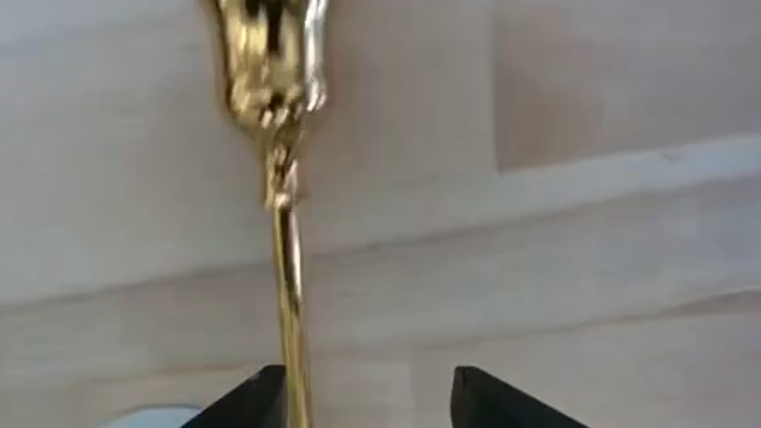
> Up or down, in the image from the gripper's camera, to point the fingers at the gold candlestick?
up
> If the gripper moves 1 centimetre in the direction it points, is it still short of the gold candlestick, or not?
yes
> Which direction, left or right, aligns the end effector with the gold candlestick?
left
